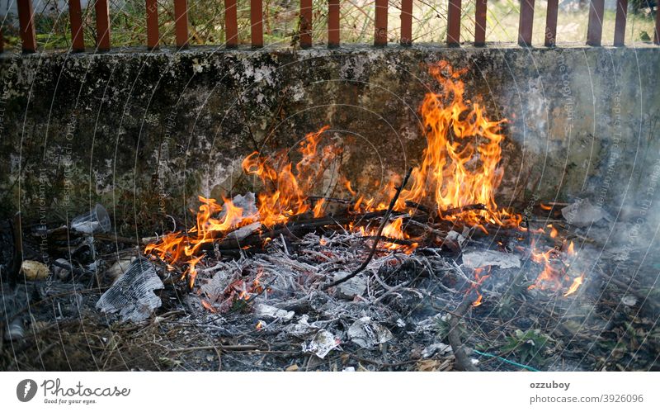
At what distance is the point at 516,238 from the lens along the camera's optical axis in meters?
4.57

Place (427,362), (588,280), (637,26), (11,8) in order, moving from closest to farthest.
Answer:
(427,362) → (588,280) → (11,8) → (637,26)

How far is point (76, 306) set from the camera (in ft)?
13.1

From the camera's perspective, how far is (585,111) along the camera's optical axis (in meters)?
4.93

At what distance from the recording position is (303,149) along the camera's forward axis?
4867 millimetres

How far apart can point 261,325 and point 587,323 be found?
68.7 inches

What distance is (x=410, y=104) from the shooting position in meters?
4.81

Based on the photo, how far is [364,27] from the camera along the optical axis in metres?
6.07

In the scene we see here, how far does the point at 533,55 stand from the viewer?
483cm

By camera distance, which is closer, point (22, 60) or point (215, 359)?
point (215, 359)

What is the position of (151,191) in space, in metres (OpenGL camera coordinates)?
(-1.21, 0.10, -4.85)

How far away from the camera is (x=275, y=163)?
4.86 m

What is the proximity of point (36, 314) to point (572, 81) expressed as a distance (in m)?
3.71

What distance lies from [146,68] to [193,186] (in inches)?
32.7

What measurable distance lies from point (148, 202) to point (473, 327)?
2.36 metres

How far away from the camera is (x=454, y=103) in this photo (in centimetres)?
485

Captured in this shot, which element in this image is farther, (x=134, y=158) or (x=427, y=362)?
(x=134, y=158)

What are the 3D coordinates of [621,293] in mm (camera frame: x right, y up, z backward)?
(1652, -495, -4039)

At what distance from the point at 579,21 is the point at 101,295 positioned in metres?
6.25

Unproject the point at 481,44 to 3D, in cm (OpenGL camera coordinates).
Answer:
(103, 109, -485)

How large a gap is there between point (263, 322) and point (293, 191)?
1.33 m

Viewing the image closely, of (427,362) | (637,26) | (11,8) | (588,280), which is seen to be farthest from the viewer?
(637,26)

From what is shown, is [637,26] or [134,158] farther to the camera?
[637,26]
